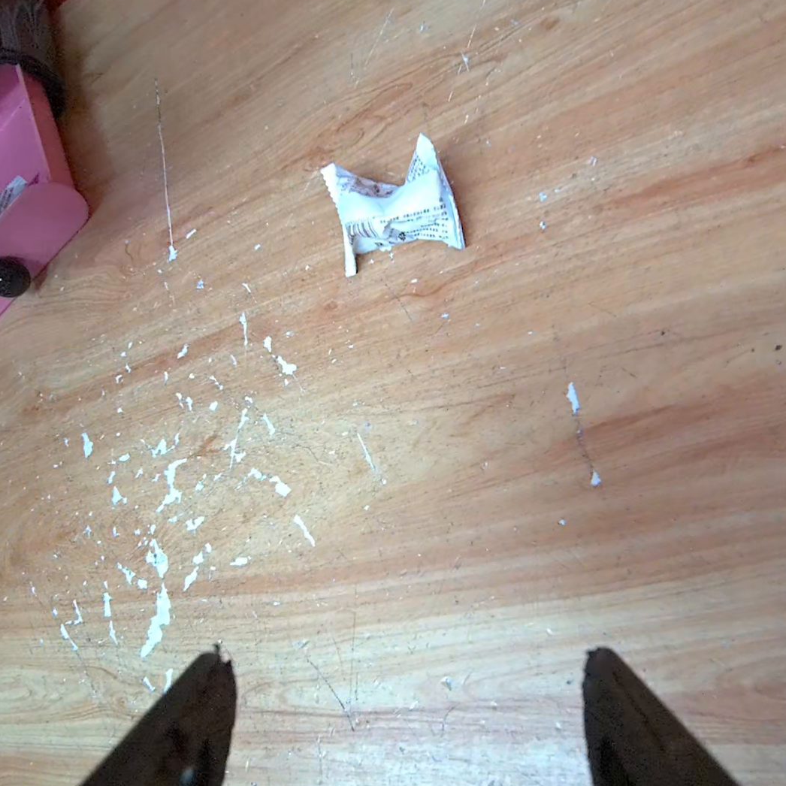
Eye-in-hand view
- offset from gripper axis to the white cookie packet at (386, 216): Left by 1.1 cm; up by 4.9 cm
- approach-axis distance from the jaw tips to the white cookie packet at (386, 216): 19.5 cm
